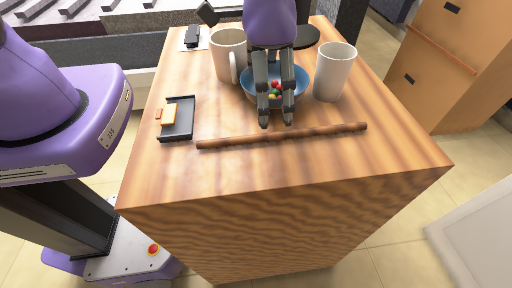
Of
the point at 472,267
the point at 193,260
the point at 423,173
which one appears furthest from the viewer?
the point at 472,267

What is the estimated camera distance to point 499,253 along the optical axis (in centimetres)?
72.3

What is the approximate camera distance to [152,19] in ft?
3.90

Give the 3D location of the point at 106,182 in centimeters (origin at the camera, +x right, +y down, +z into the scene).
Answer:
(-88.4, 22.8, 127.4)

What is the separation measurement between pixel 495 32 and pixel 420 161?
1.19 m

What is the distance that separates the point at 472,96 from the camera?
1.19m

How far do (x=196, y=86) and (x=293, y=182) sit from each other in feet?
1.07

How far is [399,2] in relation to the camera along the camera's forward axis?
2064 millimetres

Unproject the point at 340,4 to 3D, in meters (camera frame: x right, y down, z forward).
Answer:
(0.434, -0.717, 1.108)

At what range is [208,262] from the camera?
2.036 feet

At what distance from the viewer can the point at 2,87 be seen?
308 millimetres

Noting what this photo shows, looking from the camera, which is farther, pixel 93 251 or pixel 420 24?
pixel 420 24

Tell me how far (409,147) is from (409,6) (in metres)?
2.43

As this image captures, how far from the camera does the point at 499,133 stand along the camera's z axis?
1.43 m

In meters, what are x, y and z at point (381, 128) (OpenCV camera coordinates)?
(0.236, -0.029, 0.405)

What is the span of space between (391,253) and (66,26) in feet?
6.58

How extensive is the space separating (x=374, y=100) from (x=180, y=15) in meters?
1.17

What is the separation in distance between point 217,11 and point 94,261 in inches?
37.05

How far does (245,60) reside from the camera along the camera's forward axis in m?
0.47

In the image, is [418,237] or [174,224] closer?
[174,224]

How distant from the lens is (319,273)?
947mm

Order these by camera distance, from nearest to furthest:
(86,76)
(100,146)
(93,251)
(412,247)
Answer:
(100,146), (86,76), (93,251), (412,247)

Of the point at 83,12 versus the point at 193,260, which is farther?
the point at 83,12
